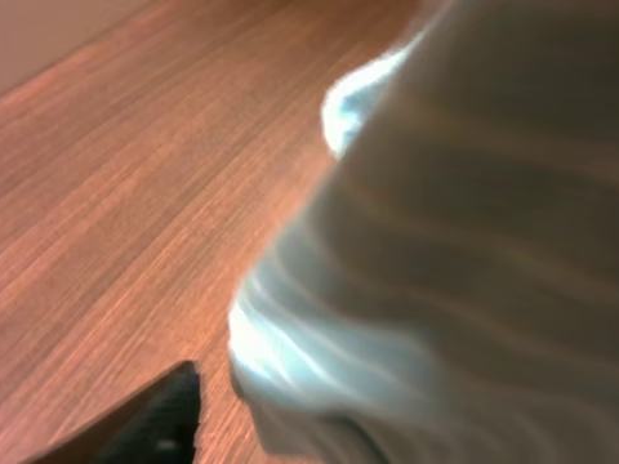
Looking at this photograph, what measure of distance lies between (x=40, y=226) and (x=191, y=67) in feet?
0.794

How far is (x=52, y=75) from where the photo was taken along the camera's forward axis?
0.470 metres

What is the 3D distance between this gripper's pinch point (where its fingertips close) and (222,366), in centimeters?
25.8

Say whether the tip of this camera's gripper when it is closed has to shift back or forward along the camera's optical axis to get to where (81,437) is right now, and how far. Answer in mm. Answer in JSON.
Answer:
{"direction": "back", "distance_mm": 30}

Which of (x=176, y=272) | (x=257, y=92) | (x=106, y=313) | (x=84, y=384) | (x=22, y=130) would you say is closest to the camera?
(x=84, y=384)

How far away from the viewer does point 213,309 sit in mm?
354

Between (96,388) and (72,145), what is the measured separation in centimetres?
23.8

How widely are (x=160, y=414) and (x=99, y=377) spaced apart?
284 mm

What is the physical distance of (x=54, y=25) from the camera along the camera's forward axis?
45.9 centimetres

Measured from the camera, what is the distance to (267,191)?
421 millimetres

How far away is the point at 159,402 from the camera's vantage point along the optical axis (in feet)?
0.249

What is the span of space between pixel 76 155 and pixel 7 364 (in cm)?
19.6

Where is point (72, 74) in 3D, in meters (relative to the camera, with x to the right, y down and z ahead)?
(-0.254, -0.171, 0.474)

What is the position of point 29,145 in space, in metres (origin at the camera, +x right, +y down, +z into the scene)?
(-0.265, -0.083, 0.420)

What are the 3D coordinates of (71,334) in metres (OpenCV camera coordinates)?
(-0.180, 0.078, 0.333)

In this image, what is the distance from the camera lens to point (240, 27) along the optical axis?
550 mm

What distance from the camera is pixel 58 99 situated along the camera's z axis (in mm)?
453

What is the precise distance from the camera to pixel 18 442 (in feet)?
0.967

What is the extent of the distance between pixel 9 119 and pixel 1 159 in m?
0.051

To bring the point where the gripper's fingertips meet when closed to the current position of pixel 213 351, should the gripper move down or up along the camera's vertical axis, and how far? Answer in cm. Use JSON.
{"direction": "down", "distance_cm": 6.0}

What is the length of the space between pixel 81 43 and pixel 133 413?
0.545 m

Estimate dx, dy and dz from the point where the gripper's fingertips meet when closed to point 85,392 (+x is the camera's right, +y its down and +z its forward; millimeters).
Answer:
(-168, 81, 219)

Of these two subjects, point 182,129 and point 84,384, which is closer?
point 84,384

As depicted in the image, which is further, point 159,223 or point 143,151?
point 143,151

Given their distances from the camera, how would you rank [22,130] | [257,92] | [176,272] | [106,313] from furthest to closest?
[257,92]
[22,130]
[176,272]
[106,313]

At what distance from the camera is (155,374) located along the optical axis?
1.061 feet

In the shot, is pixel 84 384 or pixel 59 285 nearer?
pixel 84 384
